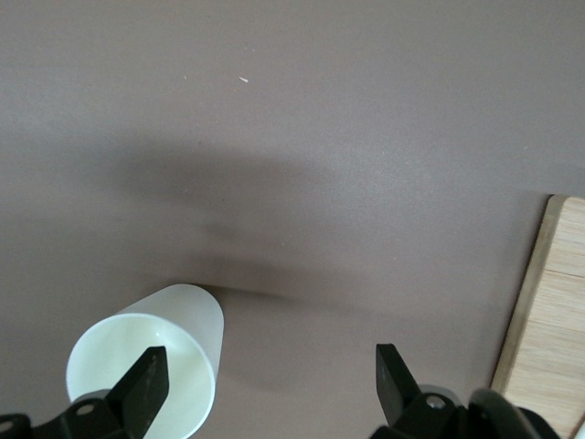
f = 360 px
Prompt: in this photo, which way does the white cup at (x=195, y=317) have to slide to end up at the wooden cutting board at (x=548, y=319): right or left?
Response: right

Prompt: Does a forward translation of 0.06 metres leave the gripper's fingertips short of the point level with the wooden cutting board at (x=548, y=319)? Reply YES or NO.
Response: YES

